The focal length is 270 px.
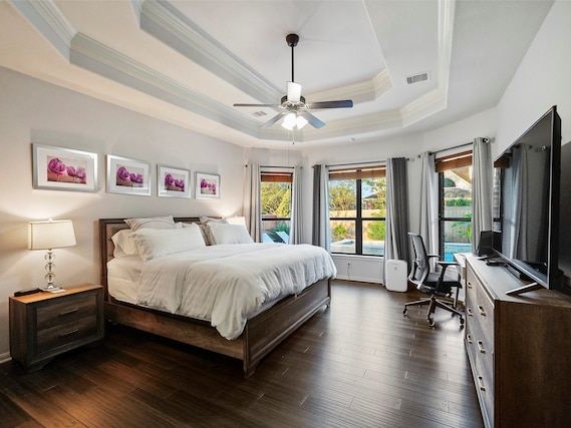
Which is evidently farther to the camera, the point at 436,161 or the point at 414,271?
the point at 436,161

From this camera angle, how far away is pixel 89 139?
3.15 meters

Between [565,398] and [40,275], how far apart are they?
404cm

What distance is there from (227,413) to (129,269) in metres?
1.87

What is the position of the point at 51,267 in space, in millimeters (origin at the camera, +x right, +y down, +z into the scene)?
(-2265, 519, 2696)

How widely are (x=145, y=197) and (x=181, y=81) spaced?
1.62 meters

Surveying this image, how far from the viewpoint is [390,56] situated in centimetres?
272

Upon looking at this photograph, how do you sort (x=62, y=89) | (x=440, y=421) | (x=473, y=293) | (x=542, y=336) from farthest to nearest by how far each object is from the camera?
(x=62, y=89) > (x=473, y=293) > (x=440, y=421) > (x=542, y=336)

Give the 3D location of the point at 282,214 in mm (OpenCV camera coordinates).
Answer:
(-46, 4, 5782)

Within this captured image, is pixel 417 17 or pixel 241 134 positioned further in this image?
pixel 241 134

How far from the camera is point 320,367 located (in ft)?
7.54

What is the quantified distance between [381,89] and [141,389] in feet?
13.6

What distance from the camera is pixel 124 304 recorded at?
301 centimetres

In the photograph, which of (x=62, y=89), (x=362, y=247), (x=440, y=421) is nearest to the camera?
(x=440, y=421)

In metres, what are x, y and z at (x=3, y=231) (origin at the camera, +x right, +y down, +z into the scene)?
(-2.54, 0.16, 2.52)

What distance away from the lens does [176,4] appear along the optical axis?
227 centimetres

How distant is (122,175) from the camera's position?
347 cm

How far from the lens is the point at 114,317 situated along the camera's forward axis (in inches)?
121

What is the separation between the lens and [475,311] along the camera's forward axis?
76.6 inches

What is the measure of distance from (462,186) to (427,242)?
1012 millimetres

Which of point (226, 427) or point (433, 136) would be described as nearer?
point (226, 427)

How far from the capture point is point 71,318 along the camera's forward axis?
2.55 m

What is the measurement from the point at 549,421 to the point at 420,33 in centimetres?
287
